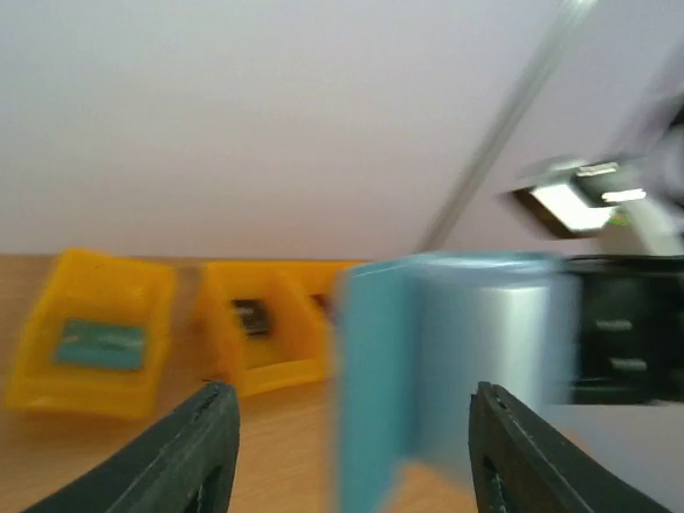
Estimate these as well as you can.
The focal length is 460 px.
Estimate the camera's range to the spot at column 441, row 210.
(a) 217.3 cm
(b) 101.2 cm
(b) 101.2 cm
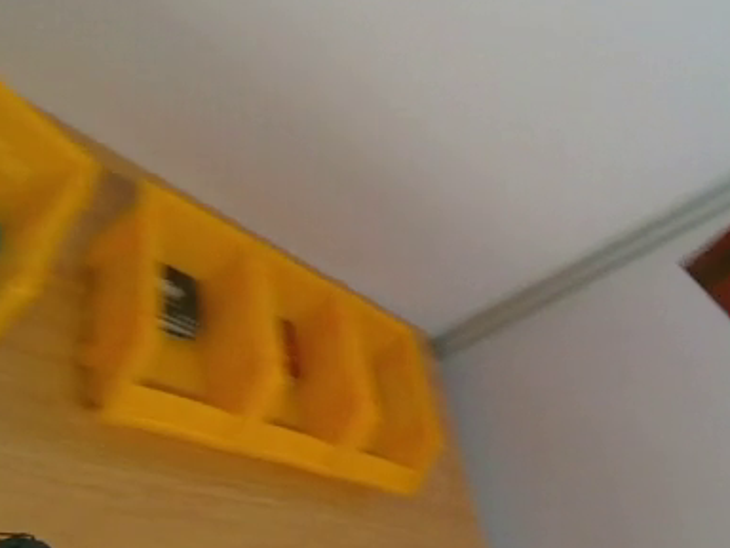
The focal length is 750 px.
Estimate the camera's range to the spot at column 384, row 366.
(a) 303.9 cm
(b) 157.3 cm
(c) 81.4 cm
(c) 81.4 cm
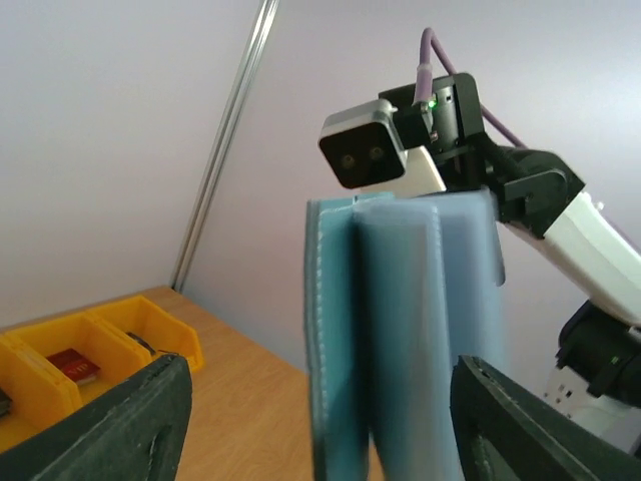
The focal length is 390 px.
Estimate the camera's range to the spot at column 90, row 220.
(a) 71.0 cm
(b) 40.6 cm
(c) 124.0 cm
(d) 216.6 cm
(a) 71.0 cm
